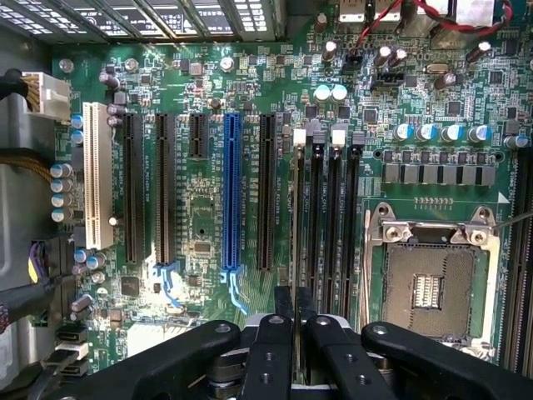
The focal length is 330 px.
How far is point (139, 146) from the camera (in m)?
0.193
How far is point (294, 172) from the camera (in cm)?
18.7
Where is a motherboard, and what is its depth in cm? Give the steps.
Location: (243, 170)
Opposite edges: (68, 193), (515, 182)
Span in pixels = √((515 - 68)² + (193 - 182)²) = 447 px
True span ≈ 26.4 cm
Distance from the camera = focal length · true span / span in pixels = 330 · 26.4 / 447 = 19.5 cm
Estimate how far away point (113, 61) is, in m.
0.194
